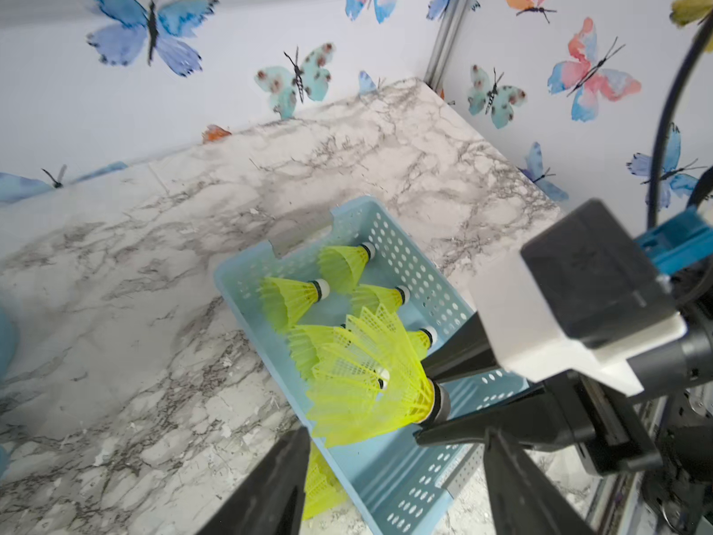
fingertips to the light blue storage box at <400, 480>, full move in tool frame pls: Right by 0.01 m, down by 0.25 m, forward by 0.13 m.
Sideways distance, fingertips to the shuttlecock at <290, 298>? Left by 0.12 m.
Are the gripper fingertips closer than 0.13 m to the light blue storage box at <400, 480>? Nope.
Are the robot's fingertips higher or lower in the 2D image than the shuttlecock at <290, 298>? Lower.
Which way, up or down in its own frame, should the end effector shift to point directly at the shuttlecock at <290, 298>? Down.
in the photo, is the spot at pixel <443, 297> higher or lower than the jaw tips Higher.
